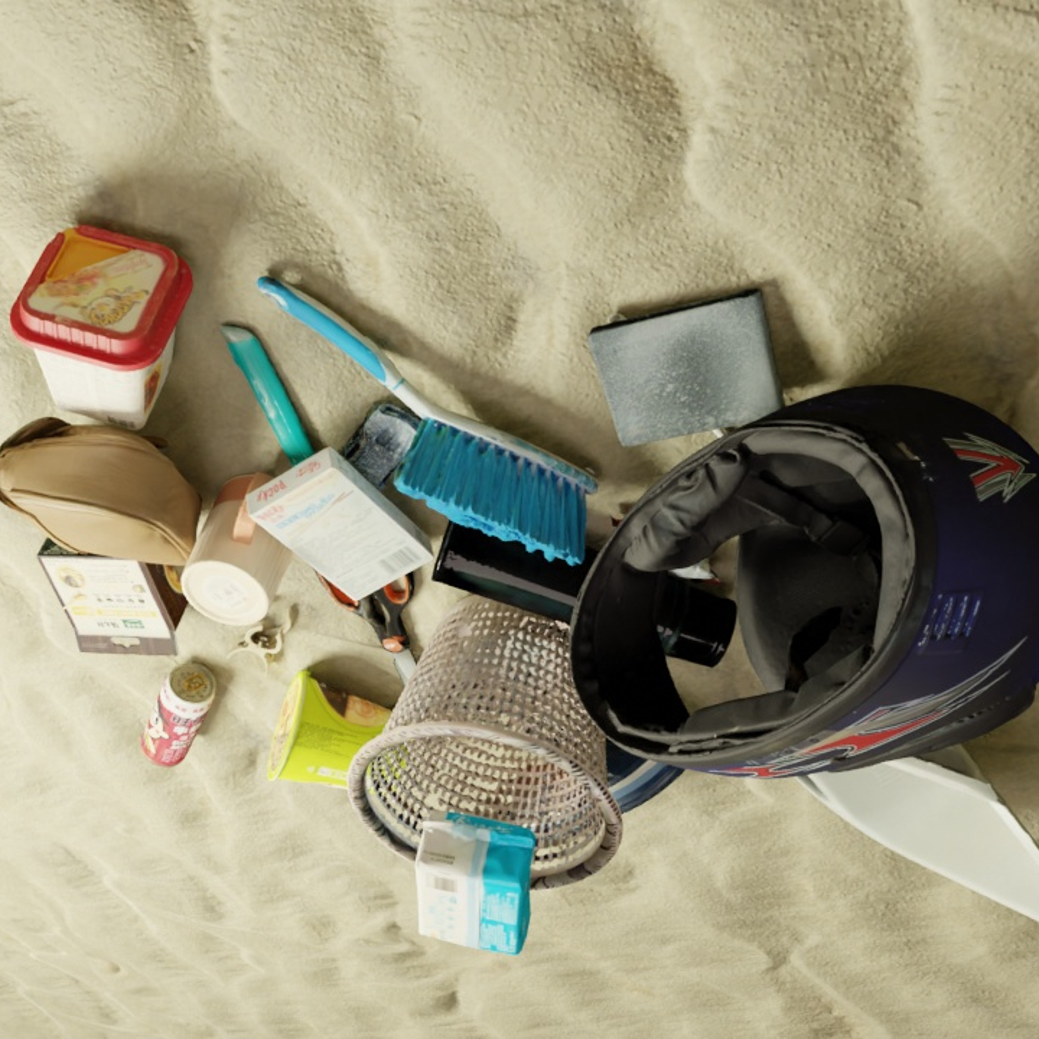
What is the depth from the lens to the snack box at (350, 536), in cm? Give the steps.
Edges: (280, 474), (396, 581)
Physical size across the line of sight ≈ 13.0 cm
Size in the image = √((396 − 280)² + (581 − 474)²) = 158 px
Focal length ≈ 1320 px
Distance = focal length × physical size ÷ size in the image = 1320 × 13.0 ÷ 158 = 108.6 cm
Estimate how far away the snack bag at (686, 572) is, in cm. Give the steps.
Edges: (611, 522), (719, 581)
Physical size across the line of sight ≈ 9.8 cm
Size in the image = √((719 − 611)² + (581 − 522)²) = 123 px
Distance = focal length × physical size ÷ size in the image = 1320 × 9.8 ÷ 123 = 105.2 cm
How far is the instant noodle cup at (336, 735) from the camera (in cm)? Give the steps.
Edges: (317, 679), (270, 778)
Physical size across the line of sight ≈ 10.8 cm
Size in the image = √((317 − 270)² + (778 − 679)²) = 110 px
Distance = focal length × physical size ÷ size in the image = 1320 × 10.8 ÷ 110 = 129.6 cm
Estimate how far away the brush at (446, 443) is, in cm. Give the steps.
Edges: (257, 279), (592, 492)
Physical size across the line of sight ≈ 30.3 cm
Size in the image = √((592 − 257)² + (492 − 279)²) = 397 px
Distance = focal length × physical size ÷ size in the image = 1320 × 30.3 ÷ 397 = 100.7 cm
